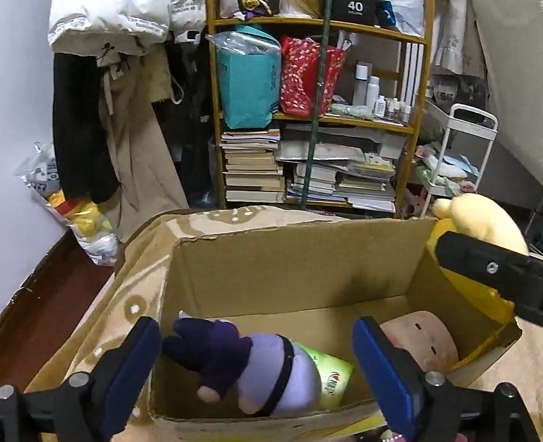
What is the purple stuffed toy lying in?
An open cardboard box
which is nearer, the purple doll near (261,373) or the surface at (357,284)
purple doll near (261,373)
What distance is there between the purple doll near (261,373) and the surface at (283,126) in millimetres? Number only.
890
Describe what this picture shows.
Black gripper parts reach around an open cardboard box holding a purple stuffed toy and other items, with a cluttered shelf of books, bags and bottles and some hanging clothes behind it.
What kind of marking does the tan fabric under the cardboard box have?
Light and brown spots
